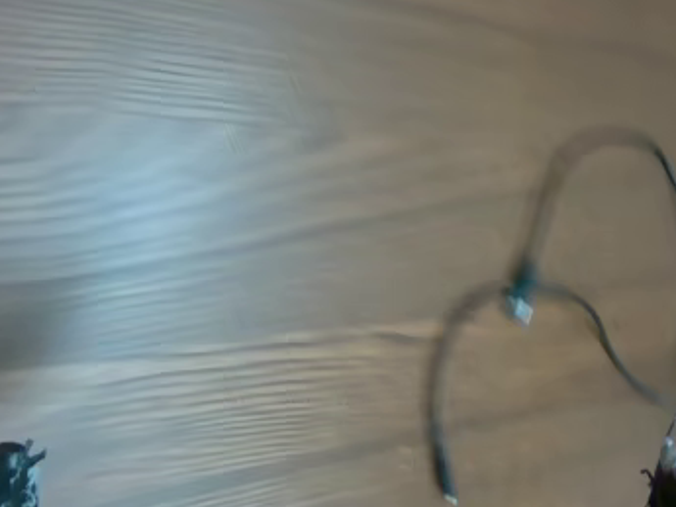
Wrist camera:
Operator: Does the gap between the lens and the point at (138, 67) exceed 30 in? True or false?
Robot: false
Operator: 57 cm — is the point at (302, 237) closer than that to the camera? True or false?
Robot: true
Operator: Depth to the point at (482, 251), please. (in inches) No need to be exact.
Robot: 18 in
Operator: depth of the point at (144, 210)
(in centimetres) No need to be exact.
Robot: 33 cm
